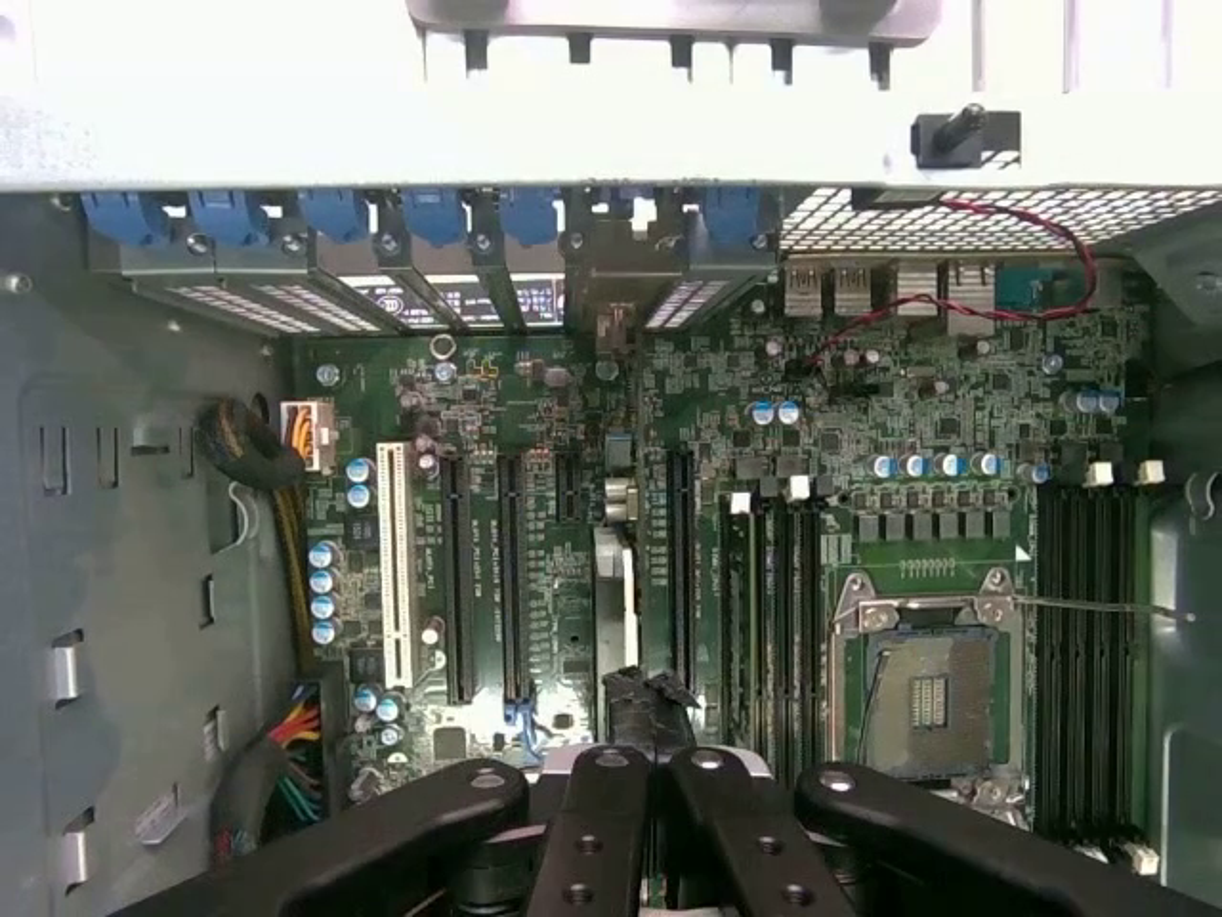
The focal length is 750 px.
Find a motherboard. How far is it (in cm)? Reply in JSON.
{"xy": [816, 514], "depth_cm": 27.7}
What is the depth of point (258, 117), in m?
0.120
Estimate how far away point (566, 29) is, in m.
0.286
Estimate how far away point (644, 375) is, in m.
0.275
